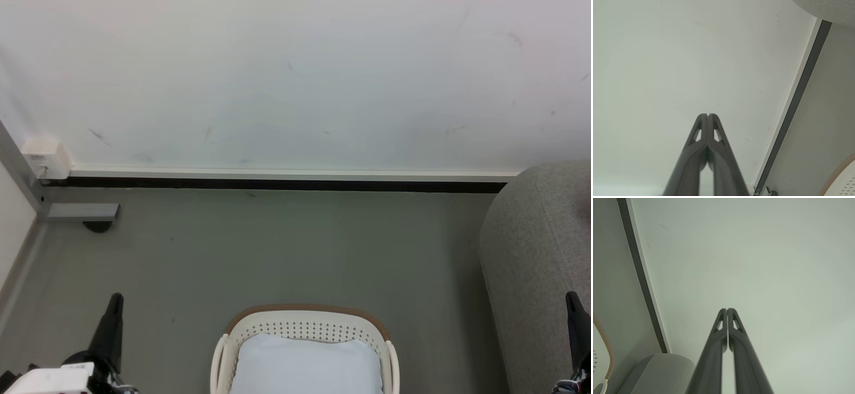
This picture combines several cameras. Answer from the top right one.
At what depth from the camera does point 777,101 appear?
0.815 m

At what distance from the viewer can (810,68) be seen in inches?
29.50

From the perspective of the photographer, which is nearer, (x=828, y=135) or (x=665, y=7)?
(x=665, y=7)

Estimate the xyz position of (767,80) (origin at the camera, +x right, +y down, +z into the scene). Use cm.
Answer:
(18.3, -7.6, 75.4)

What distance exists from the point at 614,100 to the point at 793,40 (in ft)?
2.500

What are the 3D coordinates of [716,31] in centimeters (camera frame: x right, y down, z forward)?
(-2.9, -23.8, 63.0)

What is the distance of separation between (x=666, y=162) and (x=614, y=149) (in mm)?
274

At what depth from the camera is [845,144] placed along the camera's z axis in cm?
57.7

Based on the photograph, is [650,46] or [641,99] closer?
[650,46]

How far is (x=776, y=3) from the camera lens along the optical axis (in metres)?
0.617

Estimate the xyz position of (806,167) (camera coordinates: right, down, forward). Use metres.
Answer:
(0.352, 0.299, 0.745)

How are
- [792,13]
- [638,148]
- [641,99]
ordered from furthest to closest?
[638,148] > [641,99] > [792,13]

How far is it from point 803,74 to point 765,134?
1.124 feet

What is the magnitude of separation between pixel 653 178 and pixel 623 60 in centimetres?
71.1

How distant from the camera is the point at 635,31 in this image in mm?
589

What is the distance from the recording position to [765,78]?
750 mm

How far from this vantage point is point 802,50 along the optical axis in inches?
28.10

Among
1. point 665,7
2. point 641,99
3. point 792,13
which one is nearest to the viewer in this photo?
point 665,7

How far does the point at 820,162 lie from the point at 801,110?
23.6cm

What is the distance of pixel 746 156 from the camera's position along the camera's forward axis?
97.1cm

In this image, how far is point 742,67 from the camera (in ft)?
2.334

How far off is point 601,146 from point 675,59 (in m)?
0.604

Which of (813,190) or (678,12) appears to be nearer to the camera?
(678,12)
